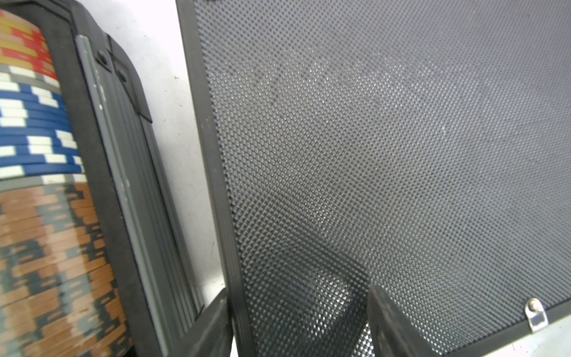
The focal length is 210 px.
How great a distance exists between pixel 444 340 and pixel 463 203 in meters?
0.06

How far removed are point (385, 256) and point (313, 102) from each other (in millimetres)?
74

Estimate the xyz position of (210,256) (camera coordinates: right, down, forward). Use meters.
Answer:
(-0.054, 0.053, 0.156)

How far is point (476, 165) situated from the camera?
104 millimetres

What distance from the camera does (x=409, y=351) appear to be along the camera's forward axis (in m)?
0.06

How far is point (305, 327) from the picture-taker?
3.38 inches

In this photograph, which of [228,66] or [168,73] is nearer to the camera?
[228,66]

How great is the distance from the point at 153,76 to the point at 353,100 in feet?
0.48

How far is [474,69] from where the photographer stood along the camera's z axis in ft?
0.35

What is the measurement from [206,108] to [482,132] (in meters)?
0.14

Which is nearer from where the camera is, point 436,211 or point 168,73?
point 436,211

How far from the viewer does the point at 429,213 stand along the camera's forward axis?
0.325 ft

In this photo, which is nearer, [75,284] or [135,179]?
[75,284]

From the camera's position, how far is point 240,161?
8.7 centimetres

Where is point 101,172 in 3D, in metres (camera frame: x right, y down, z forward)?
(-0.080, -0.002, 0.095)

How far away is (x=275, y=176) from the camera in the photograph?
0.09 meters

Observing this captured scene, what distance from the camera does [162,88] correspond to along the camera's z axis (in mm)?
157

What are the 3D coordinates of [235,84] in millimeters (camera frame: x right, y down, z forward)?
(-21, -37, 88)

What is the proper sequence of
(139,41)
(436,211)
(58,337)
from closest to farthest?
(58,337) < (436,211) < (139,41)

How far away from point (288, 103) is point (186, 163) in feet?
0.33

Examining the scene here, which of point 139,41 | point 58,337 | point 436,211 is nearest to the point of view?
point 58,337

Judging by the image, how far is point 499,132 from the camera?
107 mm
